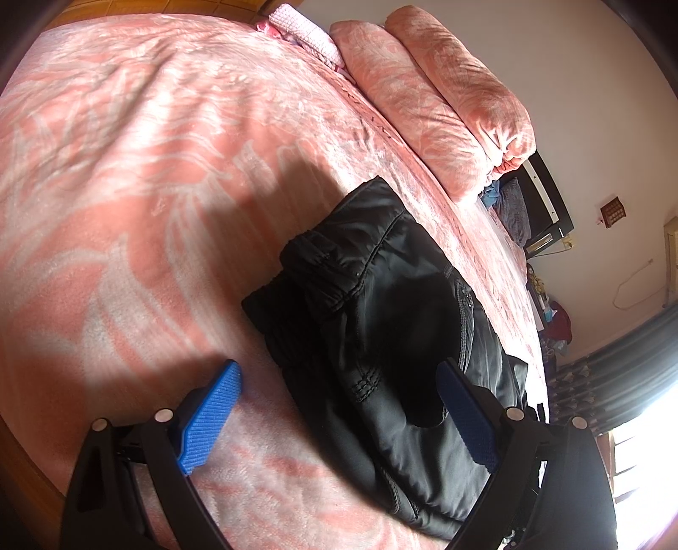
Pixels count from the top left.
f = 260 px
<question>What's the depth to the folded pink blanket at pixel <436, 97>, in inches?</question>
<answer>19.9 inches.</answer>
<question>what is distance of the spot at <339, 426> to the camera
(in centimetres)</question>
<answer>11.0 centimetres.</answer>
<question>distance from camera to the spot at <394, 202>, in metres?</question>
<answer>0.192 metres.</answer>
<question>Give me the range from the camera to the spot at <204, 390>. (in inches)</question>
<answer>3.1 inches.</answer>
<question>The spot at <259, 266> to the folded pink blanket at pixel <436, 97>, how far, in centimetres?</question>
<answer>67.3 centimetres.</answer>
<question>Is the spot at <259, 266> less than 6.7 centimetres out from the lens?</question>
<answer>Nope.</answer>
